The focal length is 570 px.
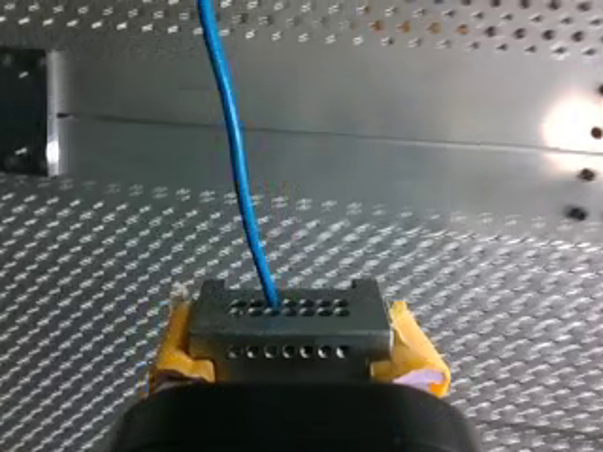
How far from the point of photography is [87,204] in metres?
0.47

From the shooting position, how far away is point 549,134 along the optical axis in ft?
1.40

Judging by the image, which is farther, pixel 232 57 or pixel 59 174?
pixel 59 174

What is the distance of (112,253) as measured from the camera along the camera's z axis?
0.48 metres

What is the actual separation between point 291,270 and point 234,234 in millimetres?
55

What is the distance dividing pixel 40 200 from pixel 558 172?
41.4 cm

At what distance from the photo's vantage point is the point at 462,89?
0.42 metres

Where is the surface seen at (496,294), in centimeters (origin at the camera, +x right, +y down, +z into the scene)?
(15.5, 5.5, 45.9)

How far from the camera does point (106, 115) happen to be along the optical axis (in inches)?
17.80

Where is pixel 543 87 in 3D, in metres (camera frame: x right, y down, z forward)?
(0.174, -0.099, 0.420)

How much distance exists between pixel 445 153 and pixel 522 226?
0.272ft

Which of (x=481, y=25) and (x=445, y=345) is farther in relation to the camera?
(x=445, y=345)

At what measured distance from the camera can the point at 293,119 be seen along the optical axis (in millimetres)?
441

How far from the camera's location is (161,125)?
1.477 feet

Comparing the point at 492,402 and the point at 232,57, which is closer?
the point at 232,57

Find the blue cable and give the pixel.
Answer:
[238,142]

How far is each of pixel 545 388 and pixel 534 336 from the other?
0.158ft

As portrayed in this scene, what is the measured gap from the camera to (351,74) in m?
0.43
